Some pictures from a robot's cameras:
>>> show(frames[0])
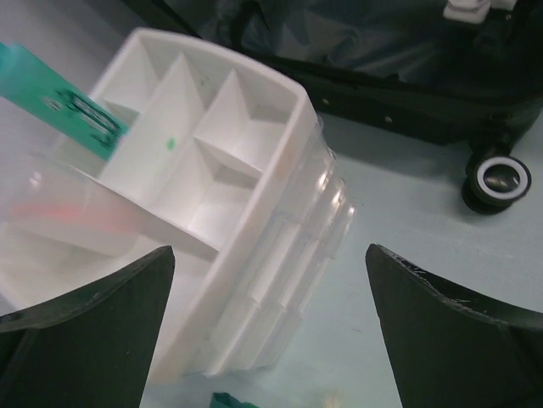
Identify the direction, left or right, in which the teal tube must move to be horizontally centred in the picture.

right

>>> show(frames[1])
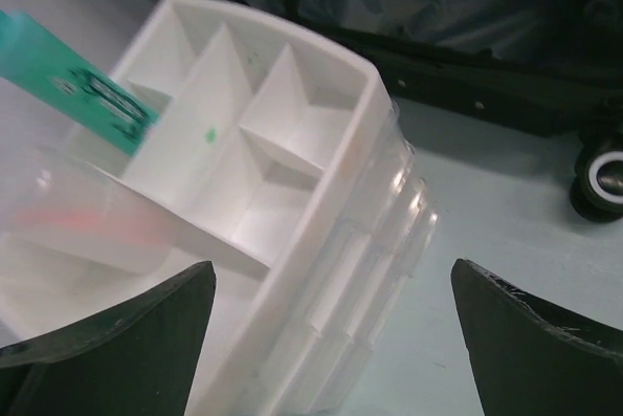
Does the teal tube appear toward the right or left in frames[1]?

left

